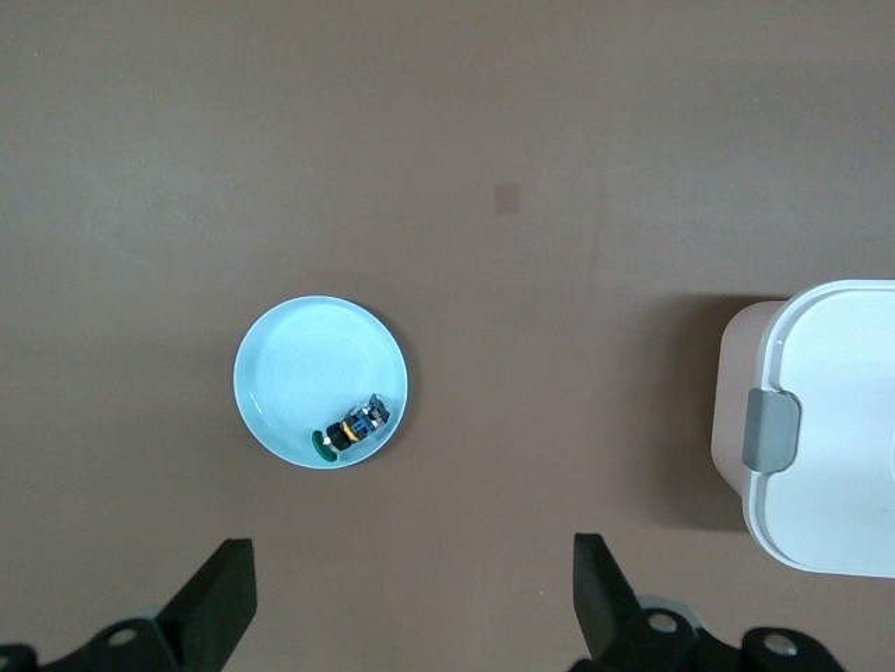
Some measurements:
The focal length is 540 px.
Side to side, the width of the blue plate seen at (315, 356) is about 0.19 meters.
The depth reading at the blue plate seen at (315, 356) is 0.58 meters.
